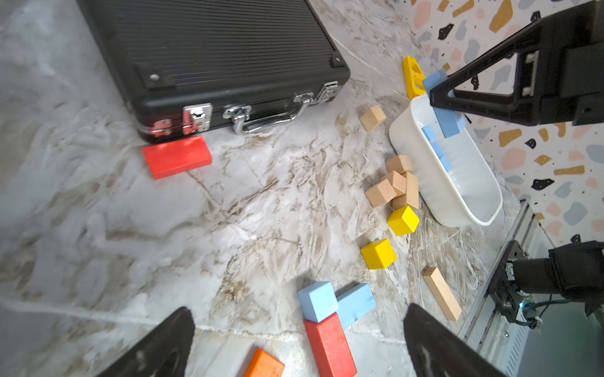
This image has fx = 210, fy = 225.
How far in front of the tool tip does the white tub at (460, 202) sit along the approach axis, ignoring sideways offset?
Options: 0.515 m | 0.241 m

0.241 m

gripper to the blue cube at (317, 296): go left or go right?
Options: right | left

right

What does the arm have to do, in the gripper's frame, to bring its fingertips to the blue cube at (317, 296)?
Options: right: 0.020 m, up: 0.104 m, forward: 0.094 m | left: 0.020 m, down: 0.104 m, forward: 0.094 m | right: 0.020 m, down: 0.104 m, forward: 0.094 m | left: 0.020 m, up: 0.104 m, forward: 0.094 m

right: 0.020 m, down: 0.104 m, forward: 0.094 m

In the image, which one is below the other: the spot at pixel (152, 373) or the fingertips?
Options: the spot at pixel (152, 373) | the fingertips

the spot at pixel (152, 373)

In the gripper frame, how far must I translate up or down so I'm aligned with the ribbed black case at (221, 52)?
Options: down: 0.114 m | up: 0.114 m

up: 0.114 m

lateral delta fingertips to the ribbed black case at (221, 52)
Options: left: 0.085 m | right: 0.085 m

left: 0.085 m

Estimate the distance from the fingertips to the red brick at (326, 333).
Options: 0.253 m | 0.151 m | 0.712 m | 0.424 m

0.151 m

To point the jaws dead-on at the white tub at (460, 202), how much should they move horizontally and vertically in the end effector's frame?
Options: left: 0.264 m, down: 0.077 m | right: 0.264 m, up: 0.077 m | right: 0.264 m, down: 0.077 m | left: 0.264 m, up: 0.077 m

right: 0.264 m, down: 0.077 m

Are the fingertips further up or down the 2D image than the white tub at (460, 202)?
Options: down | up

down

